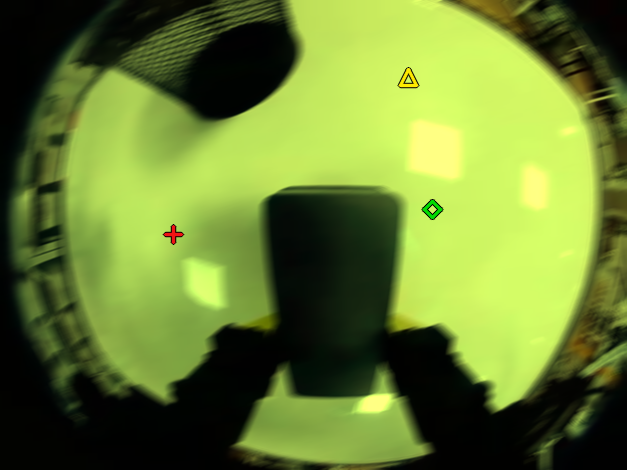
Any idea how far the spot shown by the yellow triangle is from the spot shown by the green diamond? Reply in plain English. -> Estimated: 0.080 m.
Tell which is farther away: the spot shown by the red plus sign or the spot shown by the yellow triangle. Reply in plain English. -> I think the spot shown by the red plus sign.
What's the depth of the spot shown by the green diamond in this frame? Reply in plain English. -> Approximately 0.100 m.
